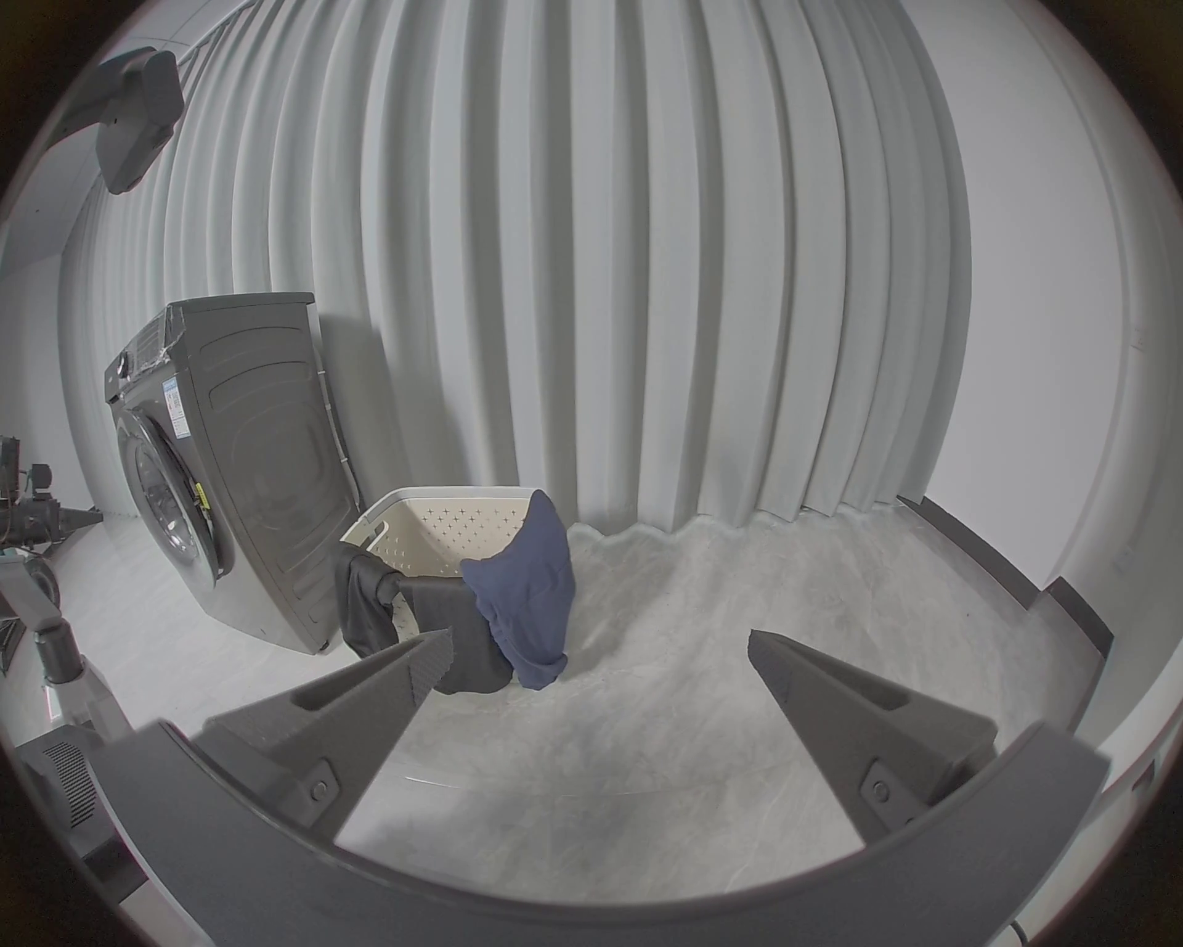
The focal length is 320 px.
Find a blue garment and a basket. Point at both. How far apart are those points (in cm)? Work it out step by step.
Blue garment: pixel (524, 587), depth ≈ 43.5 cm
Basket: pixel (421, 531), depth ≈ 70.8 cm
Gap in the image plane ≈ 31.3 cm
Depth gap = 70.8 - 43.5 = 27.3 cm
Total distance = √(gap in the image plane² + depth gap²) = √(31.3² + 27.3²) = 41.5 cm
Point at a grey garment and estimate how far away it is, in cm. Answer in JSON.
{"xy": [441, 603], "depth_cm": 45.3}
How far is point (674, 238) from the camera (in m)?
0.71
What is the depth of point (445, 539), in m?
0.72
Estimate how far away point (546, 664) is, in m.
0.47
